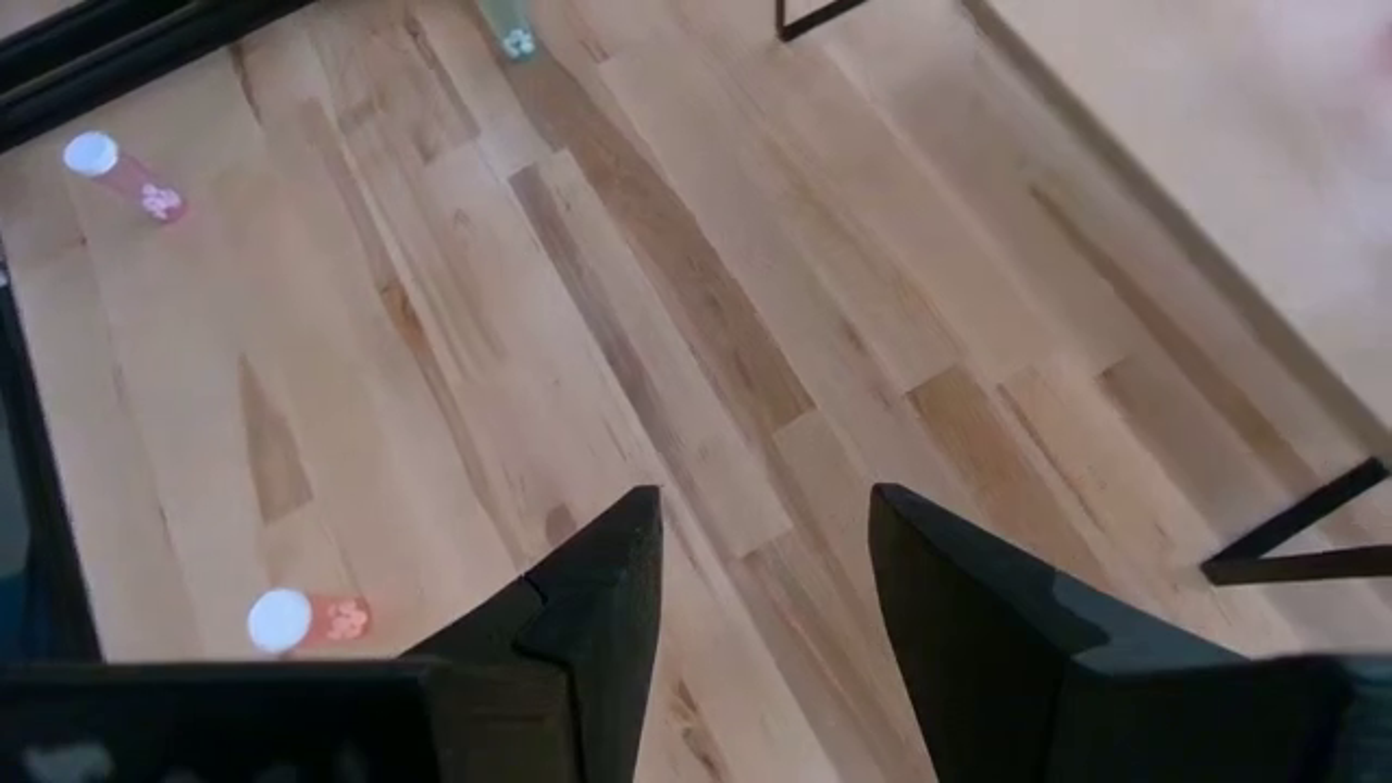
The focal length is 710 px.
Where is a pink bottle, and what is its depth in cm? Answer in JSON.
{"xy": [94, 155], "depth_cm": 39.3}
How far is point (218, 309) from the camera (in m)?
0.43
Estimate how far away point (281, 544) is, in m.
0.39
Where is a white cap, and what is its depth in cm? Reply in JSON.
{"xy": [277, 620], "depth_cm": 31.3}
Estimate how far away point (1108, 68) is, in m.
0.27
